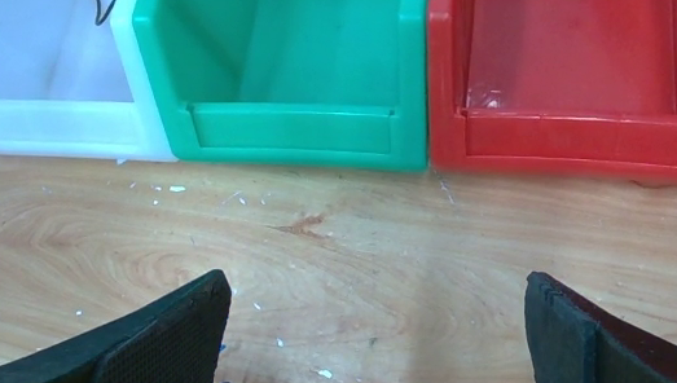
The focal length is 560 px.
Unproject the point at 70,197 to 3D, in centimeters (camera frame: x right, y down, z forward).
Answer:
(-14.4, 0.4, 31.9)

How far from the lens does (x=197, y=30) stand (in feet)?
0.88

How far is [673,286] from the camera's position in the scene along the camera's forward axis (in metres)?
0.22

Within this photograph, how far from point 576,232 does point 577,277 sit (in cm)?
2.1

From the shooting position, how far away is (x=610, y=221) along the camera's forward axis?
23.8 centimetres

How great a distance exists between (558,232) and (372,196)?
90 millimetres

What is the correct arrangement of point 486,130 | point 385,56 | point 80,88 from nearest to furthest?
point 486,130 < point 385,56 < point 80,88

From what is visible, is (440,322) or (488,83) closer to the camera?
(440,322)

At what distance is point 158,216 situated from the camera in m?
0.30

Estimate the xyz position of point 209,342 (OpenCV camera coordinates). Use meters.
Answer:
(-0.030, 0.036, 0.135)

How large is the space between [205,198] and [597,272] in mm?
195

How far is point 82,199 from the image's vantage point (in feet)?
1.04

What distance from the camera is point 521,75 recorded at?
0.885 ft

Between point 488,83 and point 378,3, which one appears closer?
point 488,83

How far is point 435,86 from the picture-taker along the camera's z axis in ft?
0.71

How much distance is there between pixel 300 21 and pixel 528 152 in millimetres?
155

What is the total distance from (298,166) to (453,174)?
0.260ft

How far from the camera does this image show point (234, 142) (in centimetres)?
26.0

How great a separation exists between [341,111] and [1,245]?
21.0 centimetres

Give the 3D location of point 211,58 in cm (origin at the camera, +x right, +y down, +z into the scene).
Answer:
(-6.0, -6.4, 28.1)

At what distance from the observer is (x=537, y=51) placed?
0.892 ft

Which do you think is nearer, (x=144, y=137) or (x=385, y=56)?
(x=144, y=137)

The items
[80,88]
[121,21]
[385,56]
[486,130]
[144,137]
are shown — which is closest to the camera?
[486,130]
